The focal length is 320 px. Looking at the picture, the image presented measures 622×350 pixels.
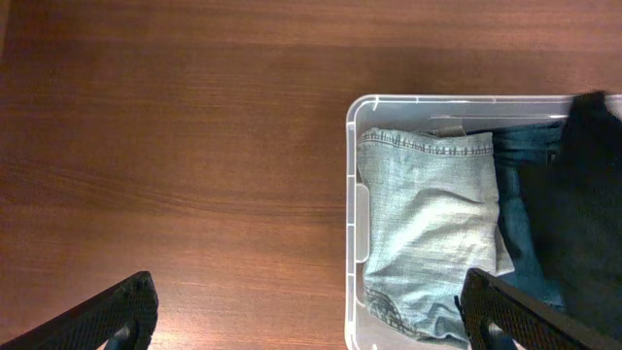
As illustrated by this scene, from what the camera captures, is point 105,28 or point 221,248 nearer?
point 221,248

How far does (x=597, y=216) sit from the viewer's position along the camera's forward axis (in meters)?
0.324

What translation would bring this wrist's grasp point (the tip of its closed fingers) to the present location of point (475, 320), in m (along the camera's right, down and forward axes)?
(0.047, 0.007, -0.007)

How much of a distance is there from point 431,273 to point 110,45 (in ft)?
1.978

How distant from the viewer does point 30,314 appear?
1.587 feet

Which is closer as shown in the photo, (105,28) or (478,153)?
(478,153)

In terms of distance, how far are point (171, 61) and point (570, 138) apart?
560mm

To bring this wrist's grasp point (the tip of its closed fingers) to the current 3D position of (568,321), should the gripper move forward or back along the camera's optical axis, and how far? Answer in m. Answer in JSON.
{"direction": "back", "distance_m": 0.032}

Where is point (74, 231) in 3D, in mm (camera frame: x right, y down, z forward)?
(-377, 88, 493)

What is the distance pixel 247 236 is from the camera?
47.2 centimetres

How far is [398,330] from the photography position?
1.227 ft

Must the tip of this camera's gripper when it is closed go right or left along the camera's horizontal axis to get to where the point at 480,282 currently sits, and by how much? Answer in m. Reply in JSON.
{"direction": "right", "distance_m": 0.047}

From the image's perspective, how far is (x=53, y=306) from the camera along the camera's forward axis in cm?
48.2

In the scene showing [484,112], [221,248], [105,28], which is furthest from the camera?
[105,28]

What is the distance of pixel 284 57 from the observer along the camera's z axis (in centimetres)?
49.9

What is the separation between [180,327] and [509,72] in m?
0.622

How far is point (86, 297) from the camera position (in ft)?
1.576

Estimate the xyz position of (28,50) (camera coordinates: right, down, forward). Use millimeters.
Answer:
(-486, -216, 534)

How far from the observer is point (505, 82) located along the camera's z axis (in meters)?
0.469

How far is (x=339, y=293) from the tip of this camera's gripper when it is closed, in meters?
0.385

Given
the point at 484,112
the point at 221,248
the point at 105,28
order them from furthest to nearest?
the point at 105,28, the point at 221,248, the point at 484,112

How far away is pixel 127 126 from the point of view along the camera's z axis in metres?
0.506

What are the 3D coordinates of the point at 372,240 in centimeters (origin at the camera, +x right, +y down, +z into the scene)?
(6.9, 7.5, 36.5)

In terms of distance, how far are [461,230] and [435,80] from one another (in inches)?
9.45

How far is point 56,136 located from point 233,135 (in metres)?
0.298

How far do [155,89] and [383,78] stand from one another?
364 millimetres
